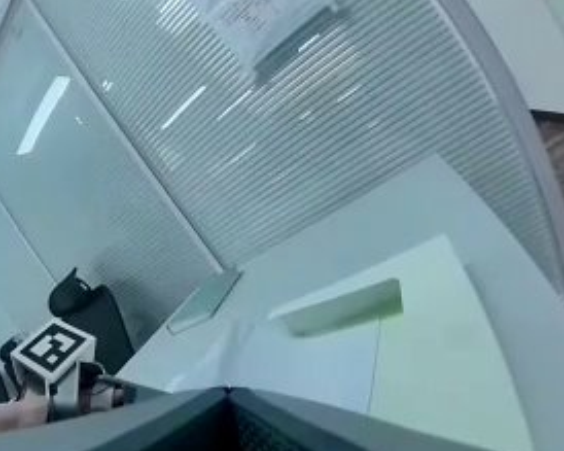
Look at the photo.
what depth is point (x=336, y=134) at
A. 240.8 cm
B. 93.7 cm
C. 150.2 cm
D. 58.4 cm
B
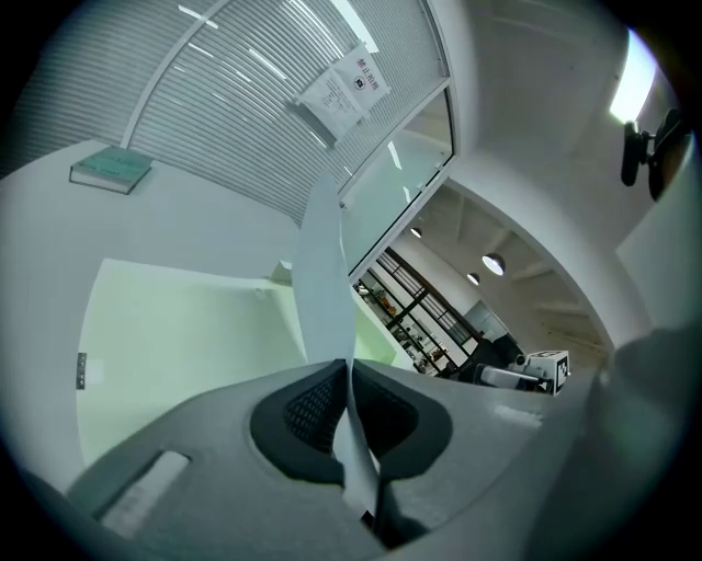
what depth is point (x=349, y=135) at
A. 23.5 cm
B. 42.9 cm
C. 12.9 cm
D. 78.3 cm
D
